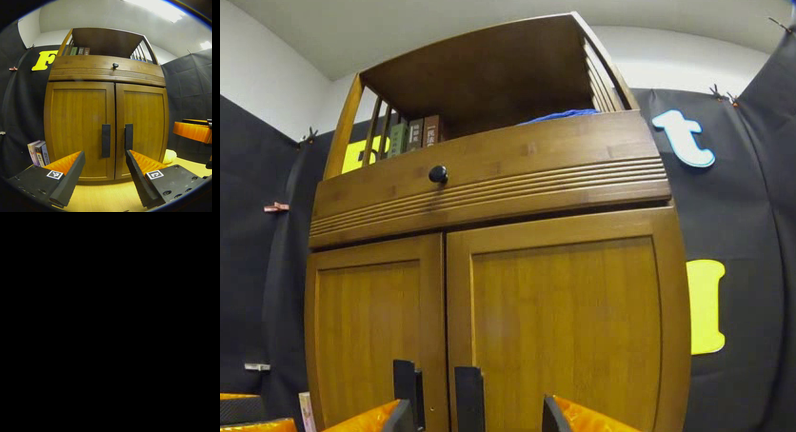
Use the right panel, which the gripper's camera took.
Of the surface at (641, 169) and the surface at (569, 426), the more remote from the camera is the surface at (641, 169).
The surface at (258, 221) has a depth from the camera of thirty-five inches.
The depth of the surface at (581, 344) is eleven inches.
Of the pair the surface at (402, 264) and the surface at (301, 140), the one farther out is the surface at (301, 140).
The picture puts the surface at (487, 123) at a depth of thirty-five inches.
